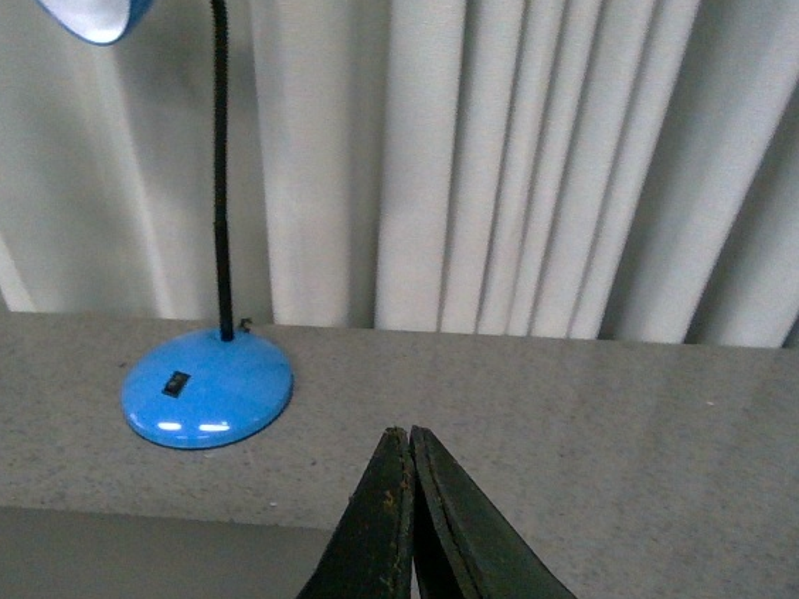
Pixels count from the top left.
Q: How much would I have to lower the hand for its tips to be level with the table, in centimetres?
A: 23.5 centimeters.
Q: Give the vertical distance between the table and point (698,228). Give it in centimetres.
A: 11.8 centimeters.
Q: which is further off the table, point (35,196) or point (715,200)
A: Point (715,200).
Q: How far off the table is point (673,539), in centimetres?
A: 0.0 centimeters.
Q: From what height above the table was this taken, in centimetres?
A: 30.8 centimeters.
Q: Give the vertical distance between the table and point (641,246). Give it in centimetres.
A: 8.6 centimeters.
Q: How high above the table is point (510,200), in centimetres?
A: 14.3 centimeters.
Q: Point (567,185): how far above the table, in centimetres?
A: 15.5 centimeters.
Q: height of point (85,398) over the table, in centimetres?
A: 0.0 centimeters.
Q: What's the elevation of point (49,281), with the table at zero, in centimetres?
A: 3.4 centimeters.
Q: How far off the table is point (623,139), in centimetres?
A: 19.4 centimeters.
